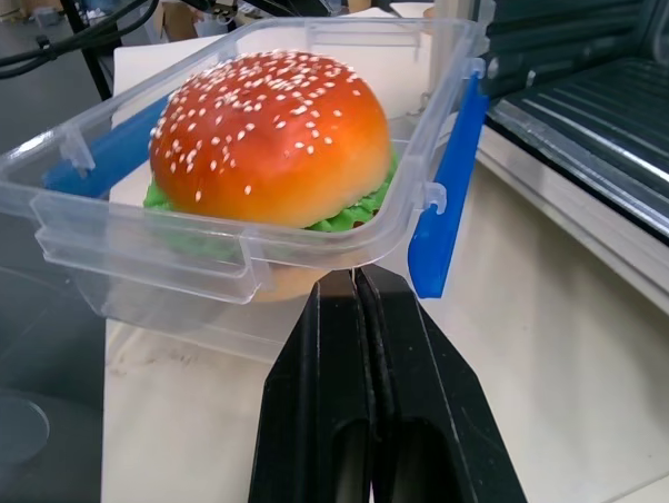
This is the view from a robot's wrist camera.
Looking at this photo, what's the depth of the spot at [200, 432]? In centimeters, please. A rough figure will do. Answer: 19 cm
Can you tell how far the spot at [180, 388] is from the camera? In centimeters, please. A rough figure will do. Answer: 21 cm
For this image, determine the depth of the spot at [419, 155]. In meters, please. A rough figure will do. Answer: 0.15 m
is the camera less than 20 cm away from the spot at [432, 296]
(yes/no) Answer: yes
